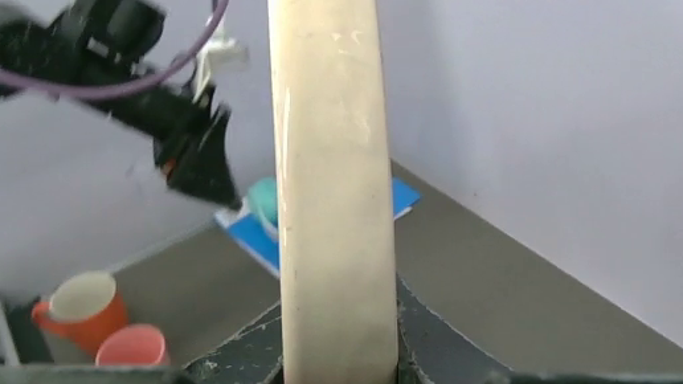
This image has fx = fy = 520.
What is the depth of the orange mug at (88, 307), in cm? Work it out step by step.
Physical span ≈ 10.3 cm
Edges: (59, 336), (115, 282)
Span in the image = √((115 - 59)² + (336 - 282)²) = 78 px
Distance = focal length × physical span / span in the image = 520 × 10.3 / 78 = 68.7 cm
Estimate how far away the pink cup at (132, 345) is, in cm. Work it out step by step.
Physical span ≈ 7.8 cm
Edges: (102, 345), (166, 345)
Span in the image = 166 - 102 = 64 px
Distance = focal length × physical span / span in the image = 520 × 7.8 / 64 = 63.4 cm
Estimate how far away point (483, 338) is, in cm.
74.5
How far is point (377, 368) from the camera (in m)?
0.078
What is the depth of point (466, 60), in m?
0.846
